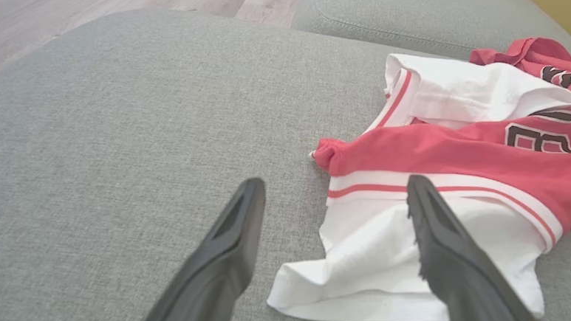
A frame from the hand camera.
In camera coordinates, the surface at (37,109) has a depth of 26.4 cm.
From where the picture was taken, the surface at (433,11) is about 57.8 cm away.
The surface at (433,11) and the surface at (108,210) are 58.1 cm apart.
